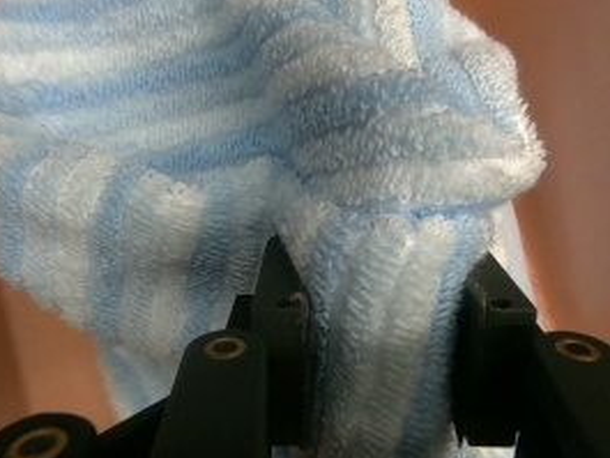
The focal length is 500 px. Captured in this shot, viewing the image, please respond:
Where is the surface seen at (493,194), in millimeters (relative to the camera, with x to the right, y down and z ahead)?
(31, -6, 80)

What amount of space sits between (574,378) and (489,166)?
0.034 meters

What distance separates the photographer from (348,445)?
0.266 feet

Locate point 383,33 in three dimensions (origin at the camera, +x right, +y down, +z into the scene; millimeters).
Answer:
(15, -36, 92)

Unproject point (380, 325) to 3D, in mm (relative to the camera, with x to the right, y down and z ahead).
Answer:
(12, 15, 76)

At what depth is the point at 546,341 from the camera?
70mm

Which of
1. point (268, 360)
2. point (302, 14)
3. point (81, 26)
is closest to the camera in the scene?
point (268, 360)

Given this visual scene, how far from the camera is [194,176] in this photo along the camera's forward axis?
102 millimetres

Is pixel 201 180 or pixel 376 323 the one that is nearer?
pixel 376 323

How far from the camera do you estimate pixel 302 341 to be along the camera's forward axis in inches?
2.88

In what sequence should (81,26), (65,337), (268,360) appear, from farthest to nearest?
(65,337) → (81,26) → (268,360)

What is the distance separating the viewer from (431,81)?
80mm

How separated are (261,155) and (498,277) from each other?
50 millimetres

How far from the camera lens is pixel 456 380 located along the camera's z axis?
0.260ft

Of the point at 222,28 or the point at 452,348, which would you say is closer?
the point at 452,348

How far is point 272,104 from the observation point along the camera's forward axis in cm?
9.5

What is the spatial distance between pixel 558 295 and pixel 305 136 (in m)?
0.142

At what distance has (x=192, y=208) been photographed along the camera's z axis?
0.318 feet

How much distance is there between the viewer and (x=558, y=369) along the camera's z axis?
0.209ft

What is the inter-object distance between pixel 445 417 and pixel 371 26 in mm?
71

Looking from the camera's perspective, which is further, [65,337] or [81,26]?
[65,337]

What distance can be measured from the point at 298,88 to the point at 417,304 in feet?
0.142

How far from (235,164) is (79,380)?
94 millimetres
